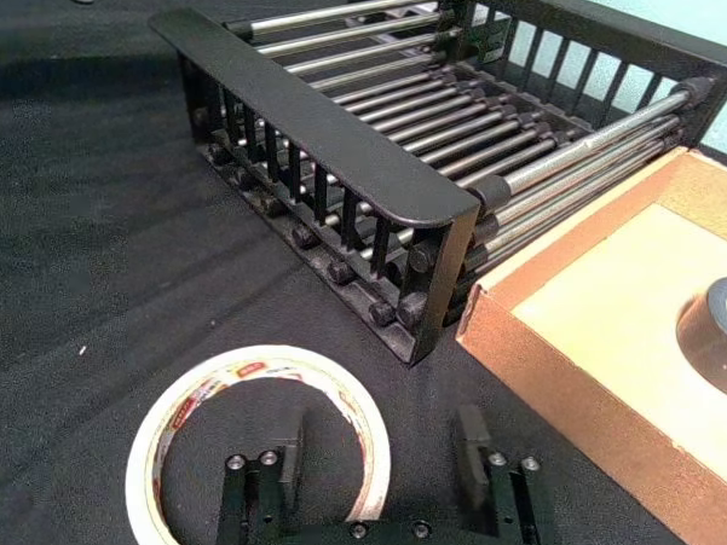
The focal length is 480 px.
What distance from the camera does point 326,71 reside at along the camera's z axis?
36.3 centimetres

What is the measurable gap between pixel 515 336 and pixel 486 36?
297mm

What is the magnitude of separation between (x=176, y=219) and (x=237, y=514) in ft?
0.591

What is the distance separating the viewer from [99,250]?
0.250 m

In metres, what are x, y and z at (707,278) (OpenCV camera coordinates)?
(0.195, 0.003, 0.267)

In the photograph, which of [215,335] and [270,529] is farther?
[215,335]

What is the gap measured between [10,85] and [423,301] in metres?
0.382

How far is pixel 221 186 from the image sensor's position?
299 mm

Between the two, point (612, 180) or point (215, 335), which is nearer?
point (215, 335)

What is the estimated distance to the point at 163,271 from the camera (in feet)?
0.796

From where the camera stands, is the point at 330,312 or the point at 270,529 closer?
the point at 270,529

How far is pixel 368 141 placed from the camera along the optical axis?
0.577 feet

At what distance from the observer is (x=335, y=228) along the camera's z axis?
0.827 ft

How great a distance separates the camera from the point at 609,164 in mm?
237

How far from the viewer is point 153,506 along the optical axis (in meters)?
0.153

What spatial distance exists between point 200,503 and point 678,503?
0.166 meters

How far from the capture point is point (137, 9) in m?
0.515

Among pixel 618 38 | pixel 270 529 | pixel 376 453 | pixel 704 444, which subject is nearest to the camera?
pixel 270 529

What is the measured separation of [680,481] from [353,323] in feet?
0.457

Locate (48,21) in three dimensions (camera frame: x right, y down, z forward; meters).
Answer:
(-0.309, -0.247, 0.468)

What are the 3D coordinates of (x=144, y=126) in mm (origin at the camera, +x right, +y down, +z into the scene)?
(-158, -106, 344)

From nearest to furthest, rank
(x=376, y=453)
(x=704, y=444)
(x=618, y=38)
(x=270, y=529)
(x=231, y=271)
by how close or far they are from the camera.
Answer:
(x=270, y=529), (x=376, y=453), (x=704, y=444), (x=231, y=271), (x=618, y=38)

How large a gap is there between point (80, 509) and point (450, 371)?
0.150 m
